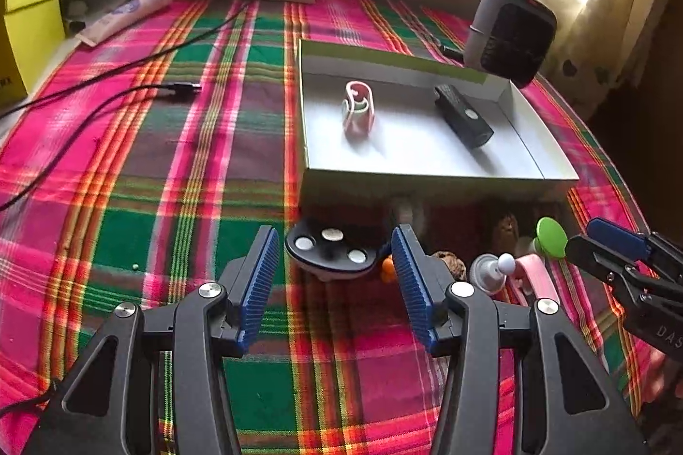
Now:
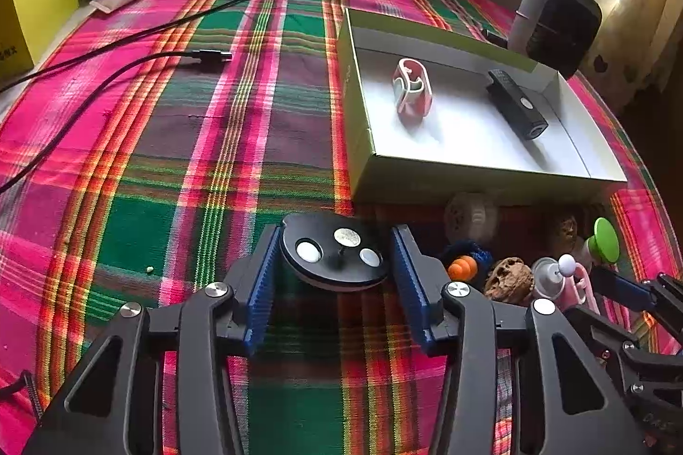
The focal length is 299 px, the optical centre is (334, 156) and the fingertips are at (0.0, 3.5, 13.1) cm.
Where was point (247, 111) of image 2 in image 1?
[214, 136]
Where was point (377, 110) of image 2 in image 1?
[323, 130]
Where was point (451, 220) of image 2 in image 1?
[387, 221]
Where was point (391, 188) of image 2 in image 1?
[330, 195]
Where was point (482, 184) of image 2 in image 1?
[419, 189]
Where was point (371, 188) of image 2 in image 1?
[310, 197]
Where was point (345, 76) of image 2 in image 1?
[297, 102]
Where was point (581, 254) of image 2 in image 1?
[527, 251]
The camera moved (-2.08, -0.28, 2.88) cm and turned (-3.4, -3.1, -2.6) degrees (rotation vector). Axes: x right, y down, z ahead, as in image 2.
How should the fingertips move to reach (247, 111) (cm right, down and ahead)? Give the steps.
Match in image 1: (214, 136)
Lens distortion: too large to triangulate
Depth ≈ 17.0 cm
Right of the camera ≈ -5.1 cm
Down from the camera ≈ -2.6 cm
Offset = (right, down, depth) − fingertips = (-5.1, -2.6, 17.0) − (0.0, 3.5, 13.1) = (-5.1, -6.1, 3.9) cm
Between the fingers? no
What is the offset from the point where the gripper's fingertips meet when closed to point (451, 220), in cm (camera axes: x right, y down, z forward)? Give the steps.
Match in image 1: (387, 221)
Lens distortion: too large to triangulate
Depth ≈ 13.9 cm
Right of the camera ≈ 5.8 cm
Down from the camera ≈ 3.2 cm
Offset = (right, down, depth) − fingertips = (5.8, 3.2, 13.9) − (0.0, 3.5, 13.1) = (5.8, -0.3, 0.8) cm
Between the fingers? no
